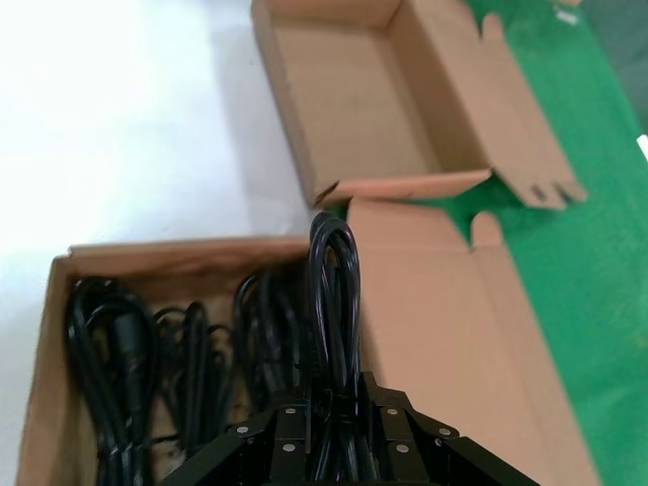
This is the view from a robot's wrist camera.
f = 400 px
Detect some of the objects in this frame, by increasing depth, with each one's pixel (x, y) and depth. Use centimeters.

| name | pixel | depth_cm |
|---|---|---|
| brown cardboard box | [59, 444] | 21.4 |
| brown cardboard box | [450, 324] | 35.8 |
| brown cardboard box | [376, 98] | 44.4 |

